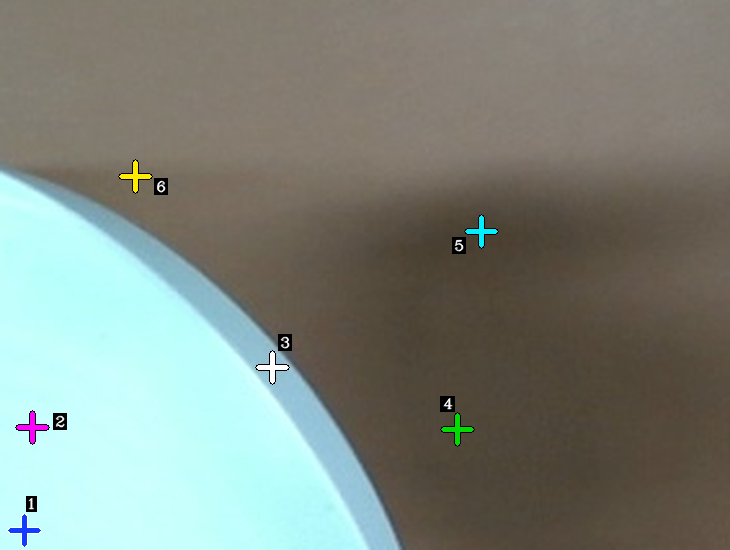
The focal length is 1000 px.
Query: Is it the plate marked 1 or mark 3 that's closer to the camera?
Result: Mark 3.
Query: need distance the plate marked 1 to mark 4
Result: About 31.2 centimetres.
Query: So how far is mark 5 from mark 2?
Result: About 29.8 centimetres.
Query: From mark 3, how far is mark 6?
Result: About 36.6 centimetres.
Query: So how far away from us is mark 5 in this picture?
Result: About 44.1 centimetres.
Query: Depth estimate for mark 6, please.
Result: About 49.1 centimetres.
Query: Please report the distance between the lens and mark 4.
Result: About 46.5 centimetres.
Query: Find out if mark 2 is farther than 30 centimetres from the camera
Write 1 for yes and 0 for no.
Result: 0
